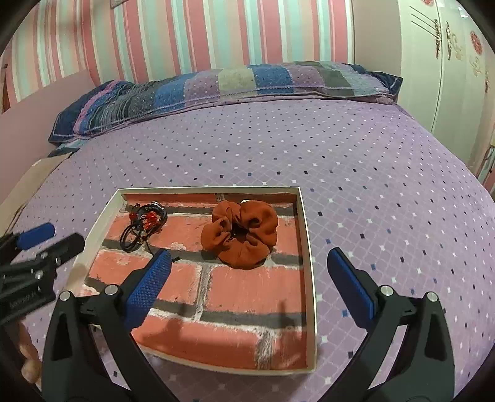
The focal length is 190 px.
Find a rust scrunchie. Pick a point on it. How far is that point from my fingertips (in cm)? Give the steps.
Where the fingertips would meet: pixel (248, 249), depth: about 12.9 cm
Rust scrunchie: pixel (244, 251), depth: about 21.0 cm
Ahead = object depth - fingertip depth = 21.0 - 12.9 = 8.1 cm
Right of the fingertips: about -0.3 cm
Down from the fingertips: about 2.6 cm
Straight-line distance = sqrt(ahead^2 + right^2 + down^2) = sqrt(8.1^2 + (-0.3)^2 + 2.6^2) = 8.5 cm
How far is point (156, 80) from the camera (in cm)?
112.9
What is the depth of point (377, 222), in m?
0.24
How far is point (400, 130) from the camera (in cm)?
48.9
